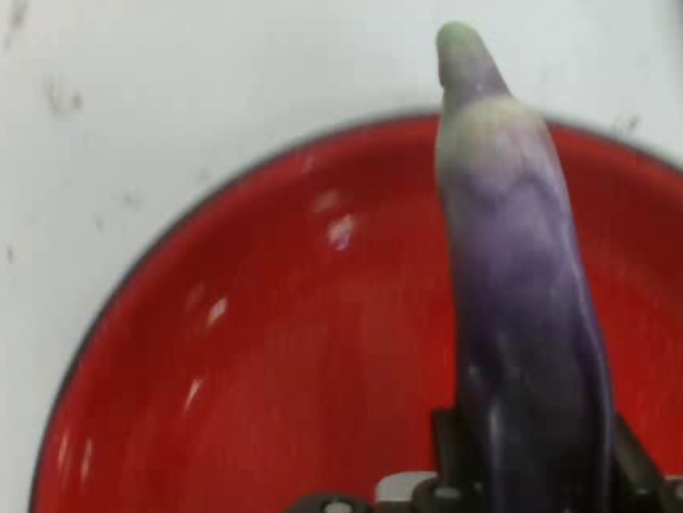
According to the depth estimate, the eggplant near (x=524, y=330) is 6.0 inches from the camera.
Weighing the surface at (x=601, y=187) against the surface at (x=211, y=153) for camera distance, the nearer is the surface at (x=601, y=187).
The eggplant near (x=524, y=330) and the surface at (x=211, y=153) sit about 7.8 inches from each other.
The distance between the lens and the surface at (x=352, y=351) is 12.1 inches.
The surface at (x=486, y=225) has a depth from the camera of 6.0 inches.
